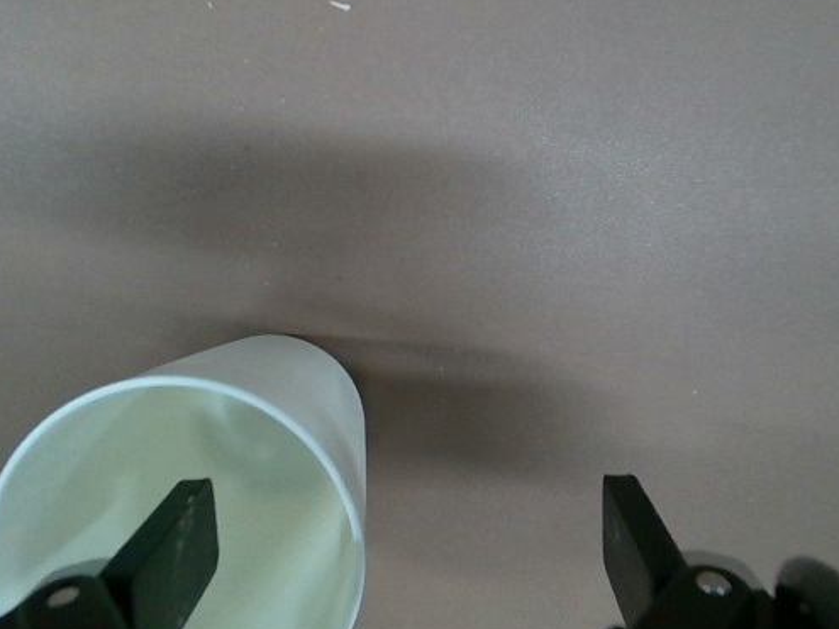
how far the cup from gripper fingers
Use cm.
8
